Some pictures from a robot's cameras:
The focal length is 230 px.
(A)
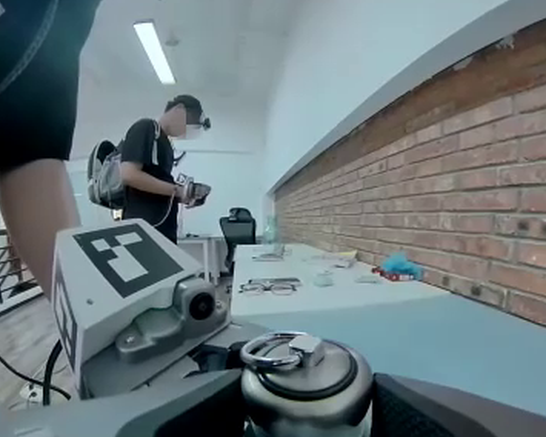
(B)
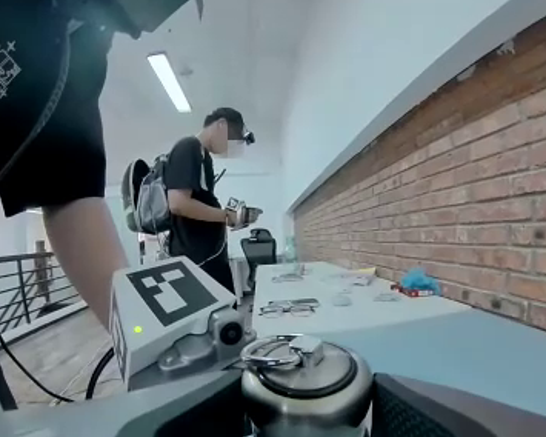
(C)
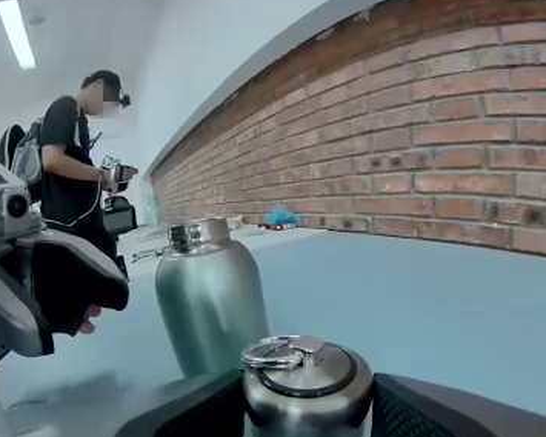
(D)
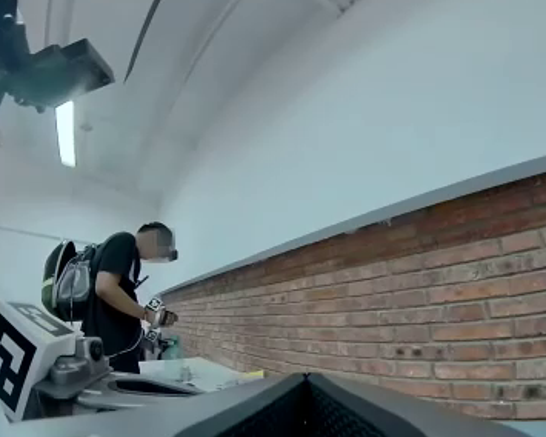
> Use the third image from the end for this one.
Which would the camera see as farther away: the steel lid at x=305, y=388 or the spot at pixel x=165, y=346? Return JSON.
{"value": "spot at pixel x=165, y=346"}
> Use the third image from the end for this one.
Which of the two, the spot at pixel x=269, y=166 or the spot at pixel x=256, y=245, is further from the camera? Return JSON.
{"value": "spot at pixel x=269, y=166"}
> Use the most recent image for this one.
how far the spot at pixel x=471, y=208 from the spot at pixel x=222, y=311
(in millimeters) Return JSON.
{"value_mm": 1616}
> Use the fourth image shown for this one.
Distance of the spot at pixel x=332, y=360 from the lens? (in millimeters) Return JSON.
{"value_mm": 773}
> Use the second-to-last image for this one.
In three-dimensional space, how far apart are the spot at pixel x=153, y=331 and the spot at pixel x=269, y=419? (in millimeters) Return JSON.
{"value_mm": 226}
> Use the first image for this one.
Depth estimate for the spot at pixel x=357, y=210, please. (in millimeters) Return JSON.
{"value_mm": 1125}
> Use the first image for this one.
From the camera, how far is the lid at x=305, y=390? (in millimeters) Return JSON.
{"value_mm": 59}
